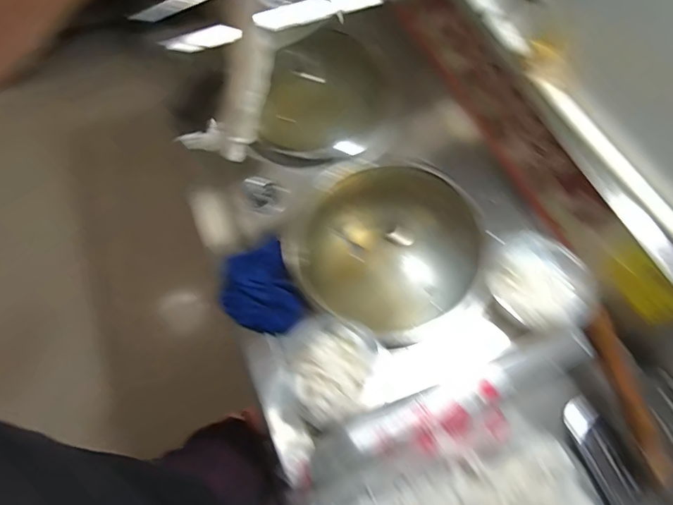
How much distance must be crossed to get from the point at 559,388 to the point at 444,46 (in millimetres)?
620

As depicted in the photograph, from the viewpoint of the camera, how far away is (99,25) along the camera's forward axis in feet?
4.85

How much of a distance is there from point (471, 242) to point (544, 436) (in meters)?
0.32

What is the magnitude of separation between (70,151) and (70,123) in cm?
11.6

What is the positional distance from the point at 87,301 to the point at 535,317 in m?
1.55

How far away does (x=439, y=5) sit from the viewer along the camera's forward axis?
0.77 metres

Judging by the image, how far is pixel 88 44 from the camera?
4.977 ft

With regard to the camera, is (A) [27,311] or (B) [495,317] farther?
(A) [27,311]

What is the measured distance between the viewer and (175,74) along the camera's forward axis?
1.65 meters

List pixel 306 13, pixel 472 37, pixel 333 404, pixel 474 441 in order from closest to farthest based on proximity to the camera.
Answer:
1. pixel 333 404
2. pixel 474 441
3. pixel 472 37
4. pixel 306 13

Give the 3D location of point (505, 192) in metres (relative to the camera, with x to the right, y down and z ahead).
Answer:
(0.368, -0.131, 0.948)

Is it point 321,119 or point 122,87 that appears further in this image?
point 122,87

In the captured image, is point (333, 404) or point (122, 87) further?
point (122, 87)

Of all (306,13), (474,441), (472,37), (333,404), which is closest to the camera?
(333,404)

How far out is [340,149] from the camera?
30.52 inches

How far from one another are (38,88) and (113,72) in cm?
25.9

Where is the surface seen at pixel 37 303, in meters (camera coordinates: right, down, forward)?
(-1.056, 0.181, 1.540)

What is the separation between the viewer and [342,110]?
85.5 cm

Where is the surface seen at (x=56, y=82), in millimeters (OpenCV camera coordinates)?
(-1012, -611, 1572)

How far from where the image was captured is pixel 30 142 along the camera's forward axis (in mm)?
1638

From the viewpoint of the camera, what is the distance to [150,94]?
66.61 inches

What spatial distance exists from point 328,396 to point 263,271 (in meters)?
0.23

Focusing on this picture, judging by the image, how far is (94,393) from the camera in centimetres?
155.2
